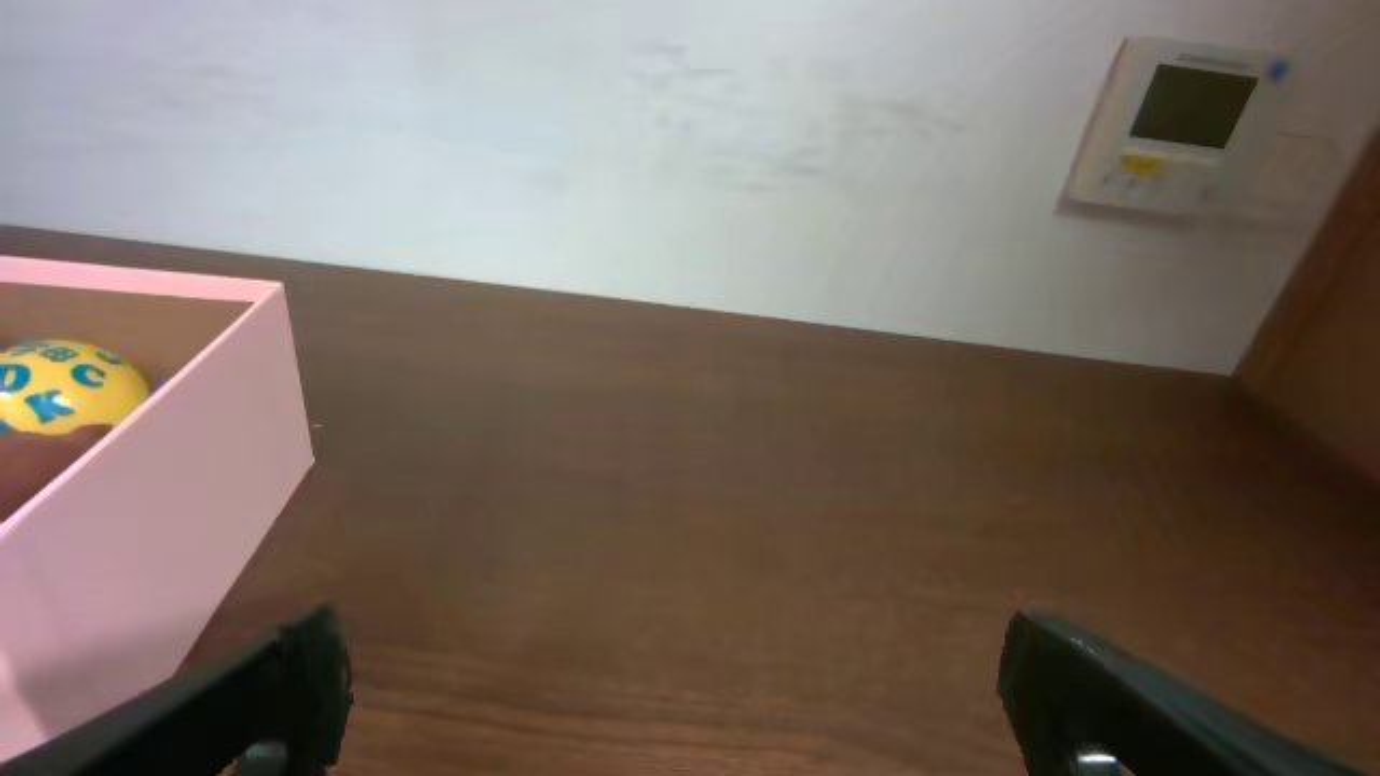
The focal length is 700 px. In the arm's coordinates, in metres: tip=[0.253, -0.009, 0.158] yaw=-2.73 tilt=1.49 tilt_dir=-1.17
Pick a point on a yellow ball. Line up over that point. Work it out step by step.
Yellow ball: pixel (70, 384)
Going straight down, the gripper lands: below the picture
Error right in the picture ~ -0.246 m
Error up in the picture ~ 0.185 m
Picture right, in the arm's axes = (cos(yaw), sin(yaw)) = (cos(-2.73), sin(-2.73)) = (-0.916, -0.400)
Picture up, in the arm's axes = (-sin(yaw), cos(yaw)) = (0.400, -0.916)
Move = error right * picture right + error up * picture up = -0.246 * (-0.916, -0.400) + 0.185 * (0.400, -0.916) = (0.299, -0.071) m
Goal = tip + move = (0.253, -0.009) + (0.299, -0.071) = (0.552, -0.080) m
Distance to move = sqrt(0.299**2 + (-0.071)**2) = 0.307 m
Lined up already (within 0.02 m)? 0.307 >= 0.02, so no
